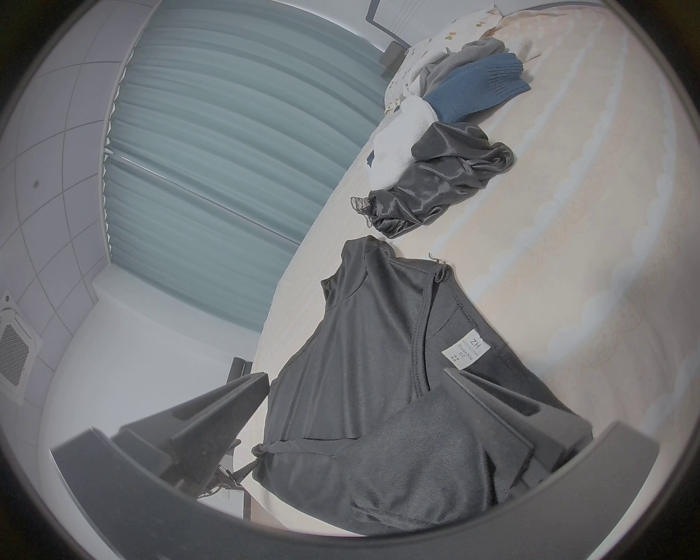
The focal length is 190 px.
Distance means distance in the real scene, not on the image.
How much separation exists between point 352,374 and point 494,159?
304mm

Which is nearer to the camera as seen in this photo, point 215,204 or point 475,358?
point 475,358

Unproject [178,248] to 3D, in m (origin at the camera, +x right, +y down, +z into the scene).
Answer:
(-1.762, -0.331, 1.511)

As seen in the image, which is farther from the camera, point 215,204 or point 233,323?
point 233,323

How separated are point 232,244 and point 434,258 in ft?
6.219

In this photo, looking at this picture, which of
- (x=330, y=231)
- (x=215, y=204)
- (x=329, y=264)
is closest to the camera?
(x=329, y=264)

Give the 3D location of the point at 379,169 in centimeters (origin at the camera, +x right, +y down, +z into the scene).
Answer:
(5.0, -18.3, 28.4)

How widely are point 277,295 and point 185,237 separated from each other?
1224 mm

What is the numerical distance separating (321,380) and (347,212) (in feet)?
1.630

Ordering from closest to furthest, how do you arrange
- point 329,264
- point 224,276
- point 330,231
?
1. point 329,264
2. point 330,231
3. point 224,276

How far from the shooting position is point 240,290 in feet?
6.501

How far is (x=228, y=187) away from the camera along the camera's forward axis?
1.296 meters

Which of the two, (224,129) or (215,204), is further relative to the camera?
(215,204)

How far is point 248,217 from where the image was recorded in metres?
1.486

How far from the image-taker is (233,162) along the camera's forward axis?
118.2 centimetres

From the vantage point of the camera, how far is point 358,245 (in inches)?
14.45

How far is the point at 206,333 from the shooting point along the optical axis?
6.493ft

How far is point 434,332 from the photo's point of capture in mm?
161

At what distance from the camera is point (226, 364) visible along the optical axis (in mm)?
1949

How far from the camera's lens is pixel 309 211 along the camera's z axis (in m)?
1.547

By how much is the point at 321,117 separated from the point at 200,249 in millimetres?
1634

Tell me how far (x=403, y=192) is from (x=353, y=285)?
0.169 m

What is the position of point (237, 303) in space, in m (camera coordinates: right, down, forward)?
(-1.371, 0.288, 2.100)
